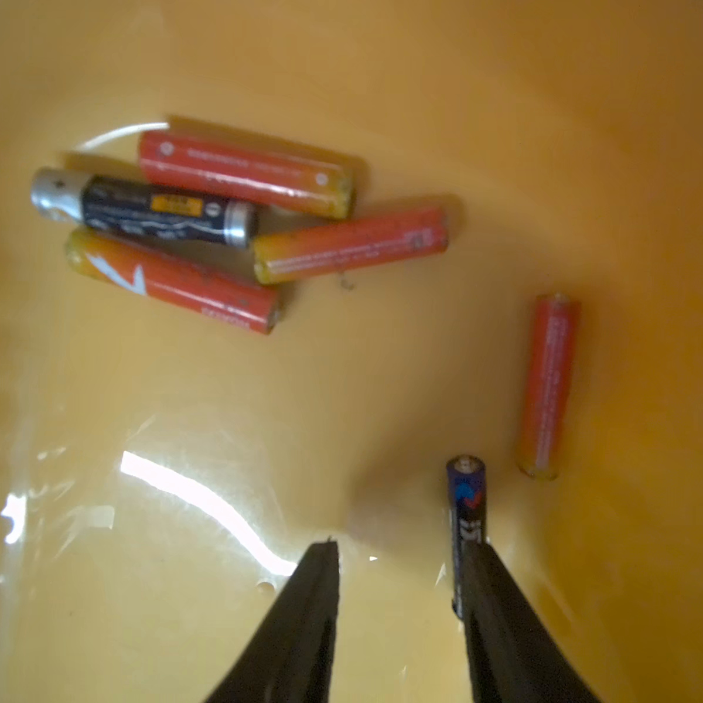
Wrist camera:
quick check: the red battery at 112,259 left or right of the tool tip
left
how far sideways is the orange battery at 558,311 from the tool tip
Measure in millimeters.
right 38 mm
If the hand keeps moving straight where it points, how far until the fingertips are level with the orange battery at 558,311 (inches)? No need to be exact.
1 in
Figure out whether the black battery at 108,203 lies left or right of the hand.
left
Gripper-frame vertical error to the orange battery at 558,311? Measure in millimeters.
up 52 mm
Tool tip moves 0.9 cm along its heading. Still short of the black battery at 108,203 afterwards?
yes
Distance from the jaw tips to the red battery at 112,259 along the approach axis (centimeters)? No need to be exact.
2 cm
